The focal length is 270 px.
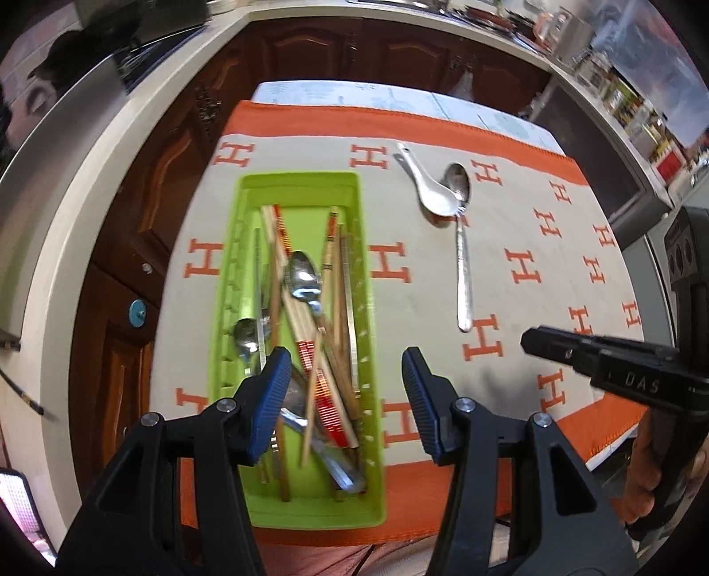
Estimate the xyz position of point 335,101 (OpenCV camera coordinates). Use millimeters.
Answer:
(-20, -295, 387)

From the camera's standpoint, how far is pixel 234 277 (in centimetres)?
21.8

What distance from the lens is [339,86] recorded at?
0.41 metres

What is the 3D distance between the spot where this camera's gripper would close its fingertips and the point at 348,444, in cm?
10.2

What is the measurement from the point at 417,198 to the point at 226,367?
26.2 cm

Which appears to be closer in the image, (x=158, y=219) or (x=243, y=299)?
(x=243, y=299)

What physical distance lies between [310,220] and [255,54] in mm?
789

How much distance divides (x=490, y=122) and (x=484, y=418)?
0.55m

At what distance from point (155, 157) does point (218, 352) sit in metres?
0.33

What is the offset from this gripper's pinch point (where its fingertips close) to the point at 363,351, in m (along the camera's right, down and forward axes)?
(0.012, 0.020, 0.069)

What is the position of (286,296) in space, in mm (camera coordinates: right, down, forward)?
(-52, 15, 229)

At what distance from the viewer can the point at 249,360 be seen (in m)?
0.20

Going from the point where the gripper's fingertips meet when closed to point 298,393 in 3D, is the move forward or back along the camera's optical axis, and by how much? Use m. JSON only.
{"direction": "forward", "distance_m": 0.062}

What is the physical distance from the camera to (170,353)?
0.20 metres

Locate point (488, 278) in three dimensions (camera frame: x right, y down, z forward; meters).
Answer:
(0.150, 0.001, 0.264)

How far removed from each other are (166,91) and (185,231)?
24.0 cm

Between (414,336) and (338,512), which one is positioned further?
(414,336)

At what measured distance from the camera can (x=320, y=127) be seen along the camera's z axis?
1.118ft

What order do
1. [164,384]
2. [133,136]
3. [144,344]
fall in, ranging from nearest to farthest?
[164,384], [133,136], [144,344]

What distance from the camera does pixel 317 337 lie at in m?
0.21

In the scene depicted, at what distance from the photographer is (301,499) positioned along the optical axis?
165 mm

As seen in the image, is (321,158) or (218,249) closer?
(218,249)

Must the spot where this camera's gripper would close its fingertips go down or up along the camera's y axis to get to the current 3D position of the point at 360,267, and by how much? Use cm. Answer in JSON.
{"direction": "up", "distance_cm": 4.4}

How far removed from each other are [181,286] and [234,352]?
0.300ft

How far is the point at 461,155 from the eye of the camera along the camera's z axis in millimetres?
344

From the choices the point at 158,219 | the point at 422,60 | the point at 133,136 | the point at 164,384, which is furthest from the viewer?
the point at 422,60

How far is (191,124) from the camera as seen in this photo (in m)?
0.40
